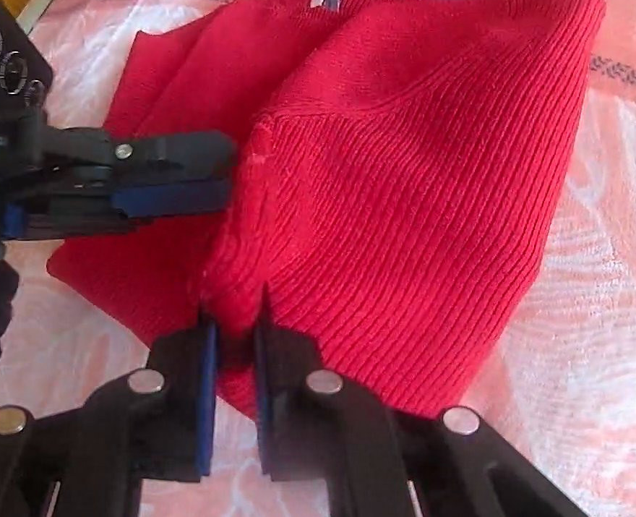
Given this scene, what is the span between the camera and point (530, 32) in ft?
0.58

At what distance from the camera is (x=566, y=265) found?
18.6cm

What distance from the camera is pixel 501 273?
6.21 inches

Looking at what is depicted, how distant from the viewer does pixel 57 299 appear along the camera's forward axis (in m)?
0.29

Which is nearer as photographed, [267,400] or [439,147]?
[267,400]

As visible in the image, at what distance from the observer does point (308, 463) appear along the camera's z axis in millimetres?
75

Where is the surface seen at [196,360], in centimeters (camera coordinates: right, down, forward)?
(-2.5, 2.2, 9.1)

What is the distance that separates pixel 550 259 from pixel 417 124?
9.1 cm

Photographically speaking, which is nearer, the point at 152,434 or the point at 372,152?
the point at 152,434

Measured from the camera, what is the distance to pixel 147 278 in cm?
24.8

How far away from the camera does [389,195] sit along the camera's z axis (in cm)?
16.8

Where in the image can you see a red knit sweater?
(413,178)

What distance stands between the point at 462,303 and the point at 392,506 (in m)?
0.11

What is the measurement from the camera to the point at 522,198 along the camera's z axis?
158 millimetres

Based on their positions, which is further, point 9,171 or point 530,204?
point 530,204

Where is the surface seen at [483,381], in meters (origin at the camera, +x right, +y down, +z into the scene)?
(0.076, 0.057, 0.187)

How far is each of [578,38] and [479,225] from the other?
4.46 inches

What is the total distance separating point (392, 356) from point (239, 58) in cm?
23.3
